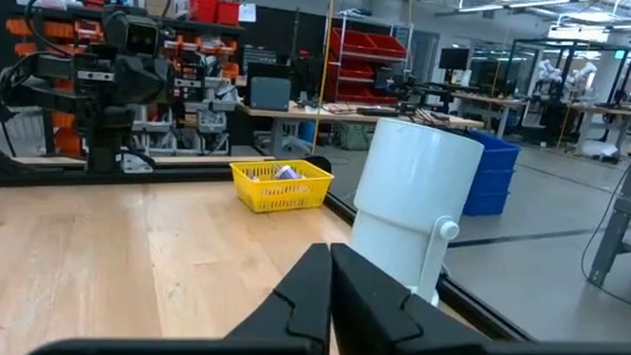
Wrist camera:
How much more distant from the viewpoint is the surface at (194, 54) than the surface at (472, 160)?
[A] 97 cm
[B] 181 cm
Answer:
B
Camera-to-surface at (415, 168) range?
[A] 37 cm
[B] 60 cm
Answer:
A
Would the surface at (613, 83) be more than 300 cm from the camera in this shot?
[A] Yes
[B] No
Answer:
A
Taking depth into account, what's the distance between the surface at (472, 160) and the surface at (415, 168)?
[A] 3 cm
[B] 12 cm
[C] 6 cm
[D] 26 cm
Answer:
C
